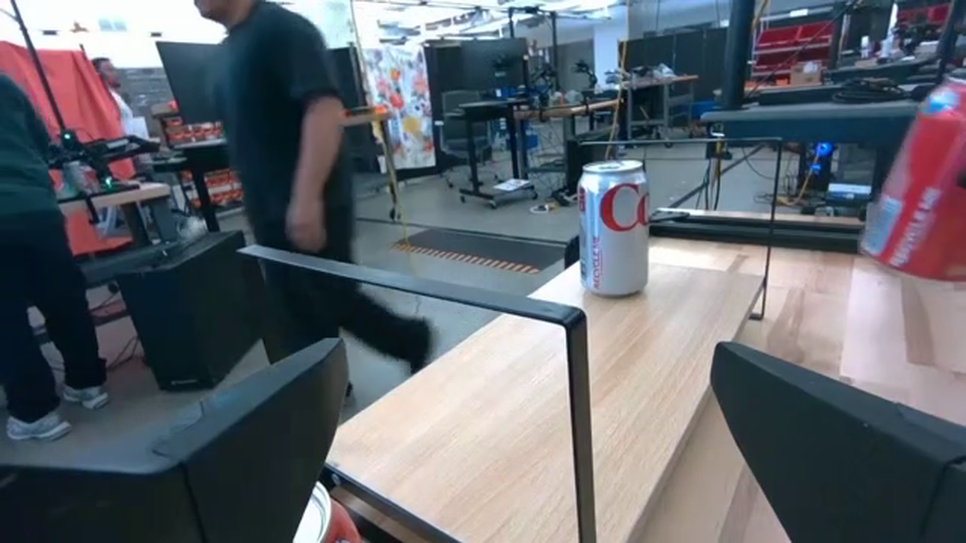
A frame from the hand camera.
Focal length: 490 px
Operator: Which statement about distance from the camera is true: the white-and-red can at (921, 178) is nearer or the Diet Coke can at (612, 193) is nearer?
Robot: The white-and-red can is nearer.
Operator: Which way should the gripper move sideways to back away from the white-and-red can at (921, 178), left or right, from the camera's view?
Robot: Left.
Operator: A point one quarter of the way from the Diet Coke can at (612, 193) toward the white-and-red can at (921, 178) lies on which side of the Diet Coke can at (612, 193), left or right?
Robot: Right.
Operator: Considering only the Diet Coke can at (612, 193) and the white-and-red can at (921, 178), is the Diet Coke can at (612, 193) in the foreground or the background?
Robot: The background.
